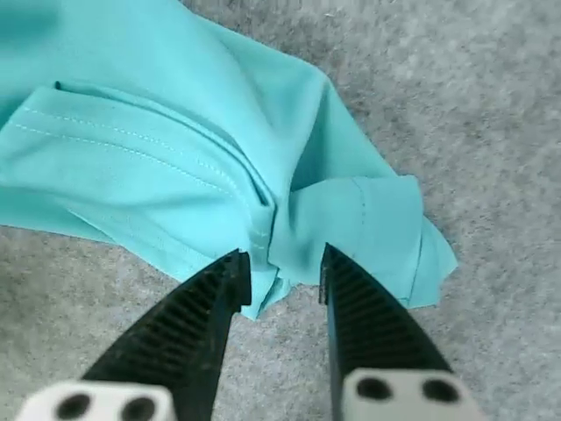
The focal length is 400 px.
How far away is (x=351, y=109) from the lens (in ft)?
0.587

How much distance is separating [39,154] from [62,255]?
0.069m

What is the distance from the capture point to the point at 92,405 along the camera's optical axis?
0.071m

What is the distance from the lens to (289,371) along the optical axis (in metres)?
0.238

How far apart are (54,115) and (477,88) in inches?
7.01

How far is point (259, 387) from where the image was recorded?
24.2 centimetres

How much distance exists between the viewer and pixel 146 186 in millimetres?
163

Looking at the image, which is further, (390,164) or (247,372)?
(247,372)

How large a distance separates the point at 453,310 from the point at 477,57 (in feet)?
0.435

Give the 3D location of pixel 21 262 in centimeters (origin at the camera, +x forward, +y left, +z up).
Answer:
(21.1, 13.4, -3.0)

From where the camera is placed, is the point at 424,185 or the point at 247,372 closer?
the point at 424,185

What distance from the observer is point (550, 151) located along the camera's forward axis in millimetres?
188

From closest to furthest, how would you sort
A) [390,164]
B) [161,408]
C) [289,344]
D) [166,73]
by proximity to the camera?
[161,408], [166,73], [390,164], [289,344]

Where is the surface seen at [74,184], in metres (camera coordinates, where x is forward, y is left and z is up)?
(0.165, 0.083, 0.009)

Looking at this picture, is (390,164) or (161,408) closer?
(161,408)

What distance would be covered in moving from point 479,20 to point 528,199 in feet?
0.294

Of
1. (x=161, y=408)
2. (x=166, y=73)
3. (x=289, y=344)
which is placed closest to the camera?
(x=161, y=408)

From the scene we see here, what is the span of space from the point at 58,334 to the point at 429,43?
0.244m

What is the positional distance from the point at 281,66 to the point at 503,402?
9.68 inches

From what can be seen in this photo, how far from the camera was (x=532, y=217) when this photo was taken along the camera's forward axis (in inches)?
7.90

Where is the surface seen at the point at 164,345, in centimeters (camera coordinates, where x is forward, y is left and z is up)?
(9.0, 2.5, -3.1)

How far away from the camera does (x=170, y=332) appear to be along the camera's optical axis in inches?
3.70

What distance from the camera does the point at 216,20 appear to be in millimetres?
165
